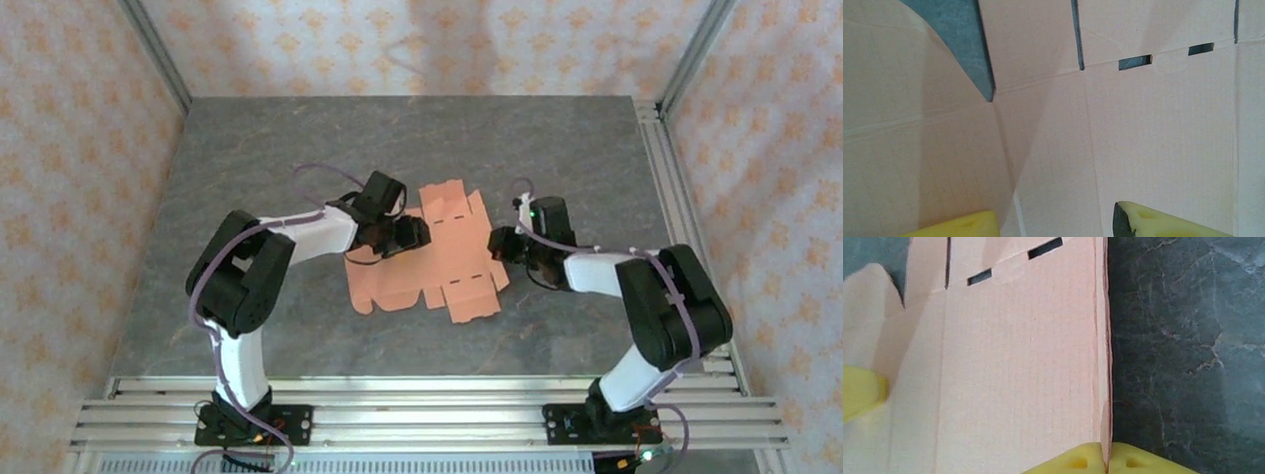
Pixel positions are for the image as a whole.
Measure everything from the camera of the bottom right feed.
Is the tool tip left of the card located at (x=1021, y=322)? Yes or no? -> no
Give the along-axis distance from the fingertip plane to the card located at (x=1021, y=322). Answer in mm. Number only. -> 74
